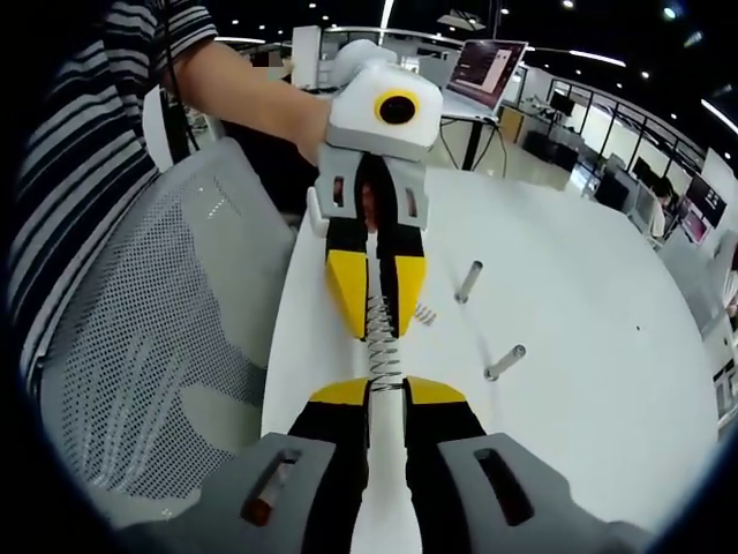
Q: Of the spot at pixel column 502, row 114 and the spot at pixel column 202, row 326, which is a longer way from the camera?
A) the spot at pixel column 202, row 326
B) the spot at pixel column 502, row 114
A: B)
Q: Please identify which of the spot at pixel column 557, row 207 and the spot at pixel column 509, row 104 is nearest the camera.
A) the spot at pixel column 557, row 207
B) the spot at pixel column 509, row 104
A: A)
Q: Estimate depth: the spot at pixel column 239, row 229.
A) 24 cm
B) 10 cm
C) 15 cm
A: A)
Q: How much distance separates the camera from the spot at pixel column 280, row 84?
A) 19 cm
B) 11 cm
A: A)
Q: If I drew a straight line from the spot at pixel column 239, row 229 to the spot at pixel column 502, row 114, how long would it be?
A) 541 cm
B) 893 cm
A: A)
